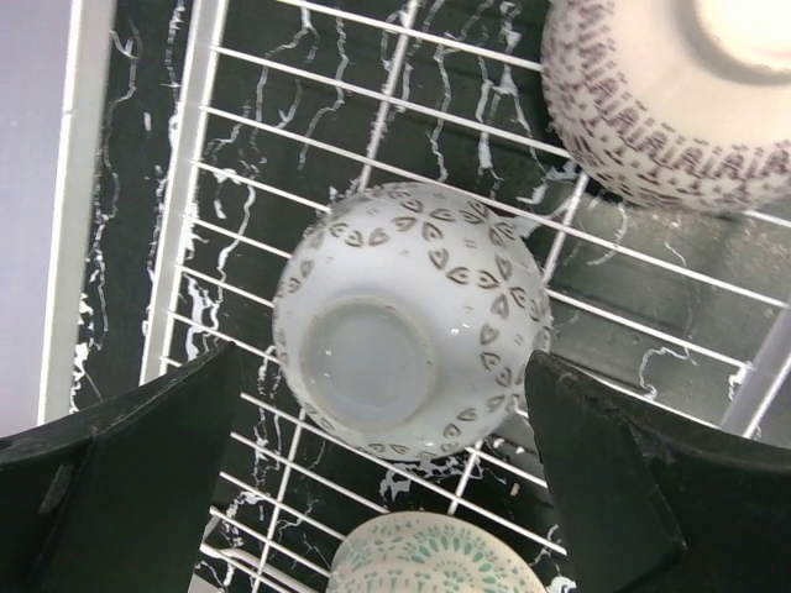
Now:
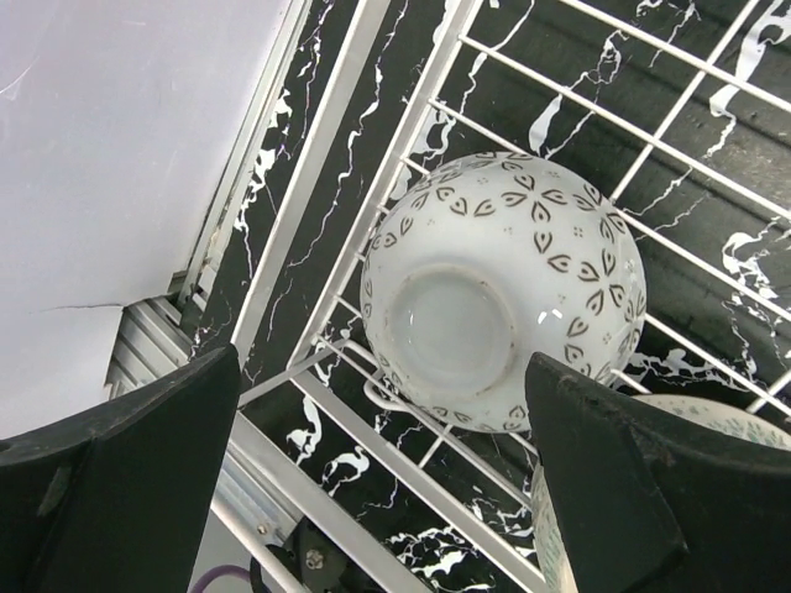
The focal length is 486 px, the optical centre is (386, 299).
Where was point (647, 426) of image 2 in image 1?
on the gripper
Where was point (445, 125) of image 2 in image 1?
[212, 308]
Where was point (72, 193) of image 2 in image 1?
out of view
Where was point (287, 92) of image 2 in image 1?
[84, 295]
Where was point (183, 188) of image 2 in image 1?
[18, 382]
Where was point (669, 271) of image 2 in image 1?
hidden
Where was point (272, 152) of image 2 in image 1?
[84, 345]
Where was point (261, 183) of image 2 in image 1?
[81, 372]
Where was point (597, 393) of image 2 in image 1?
on the gripper
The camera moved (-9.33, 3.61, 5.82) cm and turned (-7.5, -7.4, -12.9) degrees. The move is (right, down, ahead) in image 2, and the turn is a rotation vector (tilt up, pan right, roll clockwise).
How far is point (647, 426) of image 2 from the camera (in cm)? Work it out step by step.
Same point in image 1: it moves with the camera, so can't triangulate
Depth by eye ≈ 8.7 cm
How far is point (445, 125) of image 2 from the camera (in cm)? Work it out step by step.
Same point in image 1: (212, 308)
Lens distortion: small
Corrected for the turn = (212, 308) rotated by (7.5, 7.4, 12.9) degrees = (287, 214)
Disparity in x = 287 - 445 = -158 px
Pixels from centre = 287 - 386 = -99 px
Depth = (focal length · move right - pixels from centre · move ahead) / disparity = (486 · (-9.33) - (-99) · 5.82) / (-158) = (-4534.38 - (-576.18)) / (-158) = -3958.2 / (-158) = 25.1 cm
